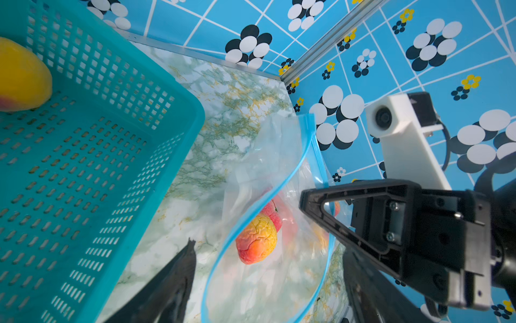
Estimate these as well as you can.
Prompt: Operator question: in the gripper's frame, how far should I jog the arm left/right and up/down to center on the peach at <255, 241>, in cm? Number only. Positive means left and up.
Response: (1.4, -12.1)

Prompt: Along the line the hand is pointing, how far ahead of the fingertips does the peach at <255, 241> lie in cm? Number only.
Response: 10.3

